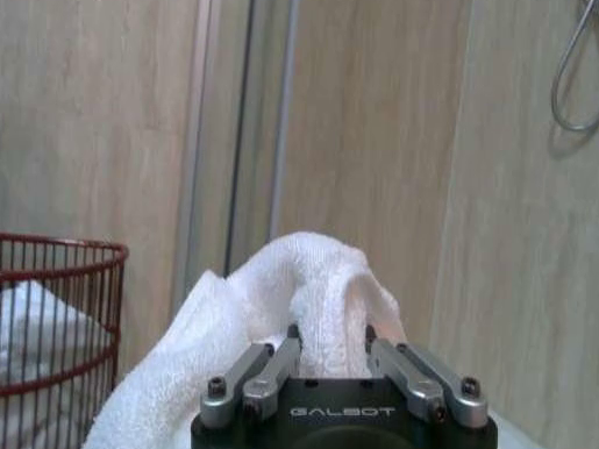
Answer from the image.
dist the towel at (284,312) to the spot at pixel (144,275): 79.3 cm
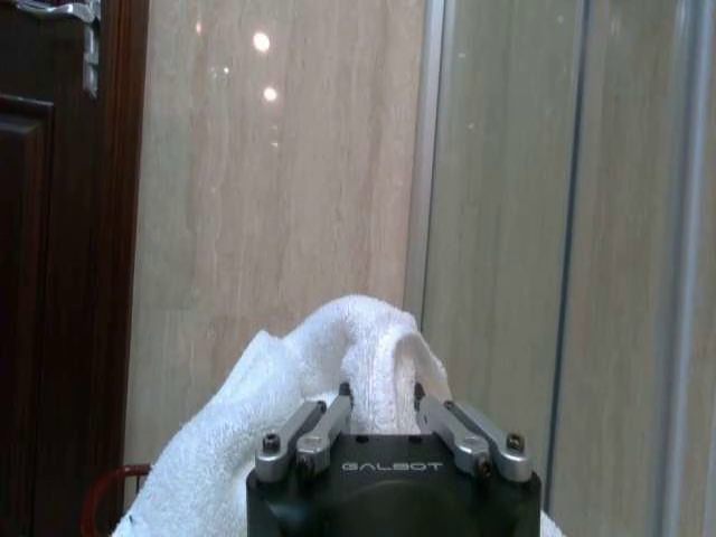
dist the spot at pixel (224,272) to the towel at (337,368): 52.3 cm
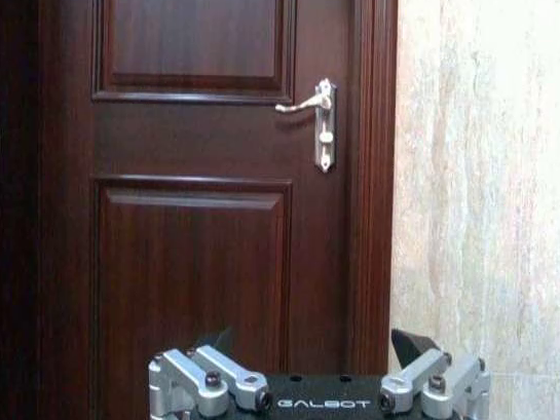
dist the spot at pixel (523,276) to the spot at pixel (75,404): 96.5 cm
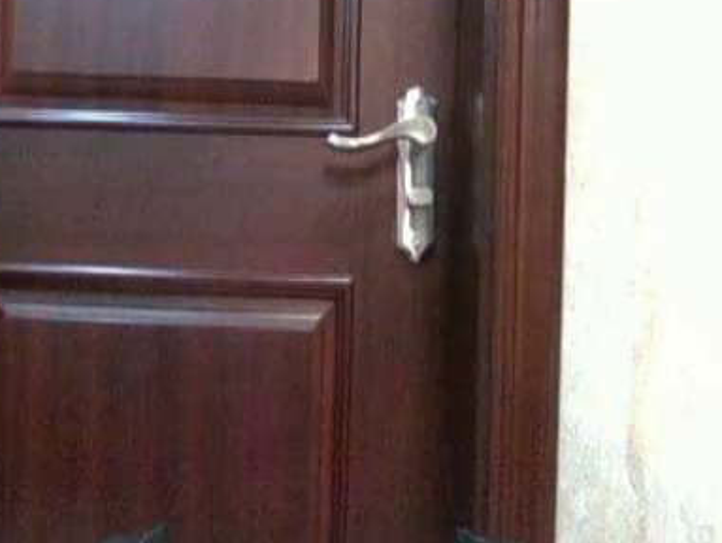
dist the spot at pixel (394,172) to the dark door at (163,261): 27.9 cm
